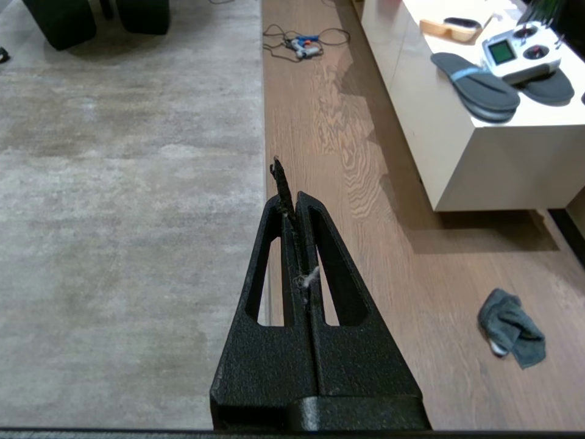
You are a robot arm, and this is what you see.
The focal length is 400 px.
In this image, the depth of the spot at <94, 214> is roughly 47.7 inches.
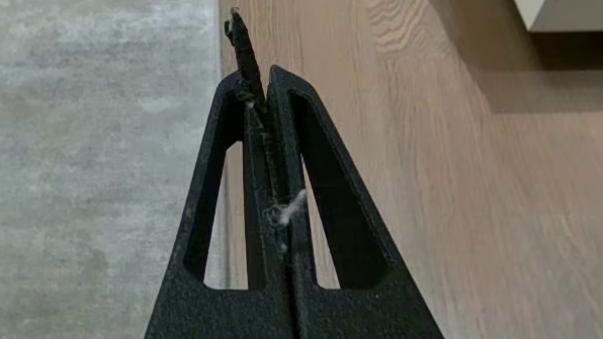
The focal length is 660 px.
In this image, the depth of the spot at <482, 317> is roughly 35.0 inches.
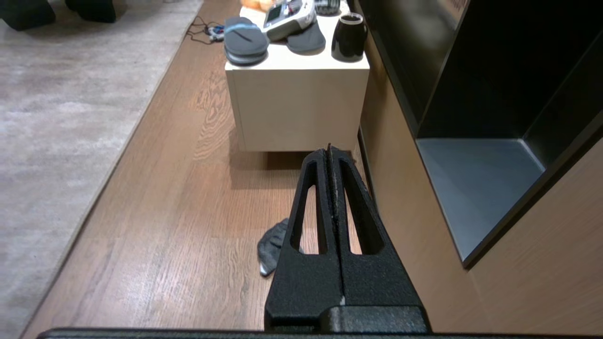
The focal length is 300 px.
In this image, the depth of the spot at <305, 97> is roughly 33.5 inches.
